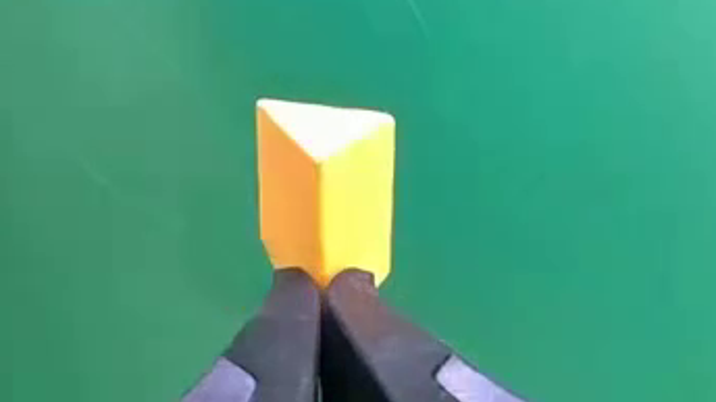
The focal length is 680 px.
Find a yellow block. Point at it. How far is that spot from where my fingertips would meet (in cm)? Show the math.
Where the fingertips would meet: pixel (326, 301), depth ≈ 10.9 cm
Yellow block: pixel (325, 146), depth ≈ 10.7 cm
Forward = object depth - fingertip depth = 10.7 - 10.9 = -0.2 cm
Right of the fingertips ≈ 0.0 cm
Down from the fingertips ≈ -2.5 cm
Total distance = √(forward² + right² + down²) = √((-0.2)² + 0.0² + (-2.5)²) = 2.5 cm
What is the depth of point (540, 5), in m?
0.19
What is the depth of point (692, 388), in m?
0.19
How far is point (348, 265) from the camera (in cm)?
10.8
